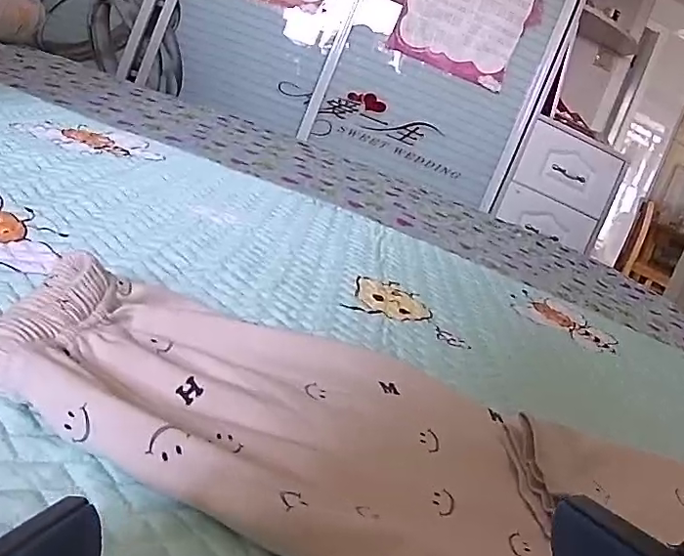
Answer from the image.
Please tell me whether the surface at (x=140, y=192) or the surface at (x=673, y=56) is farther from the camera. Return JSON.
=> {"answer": "surface at (x=673, y=56)"}
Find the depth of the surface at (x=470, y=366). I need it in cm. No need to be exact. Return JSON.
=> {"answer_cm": 53}
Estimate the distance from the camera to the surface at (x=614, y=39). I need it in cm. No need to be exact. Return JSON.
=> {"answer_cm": 277}
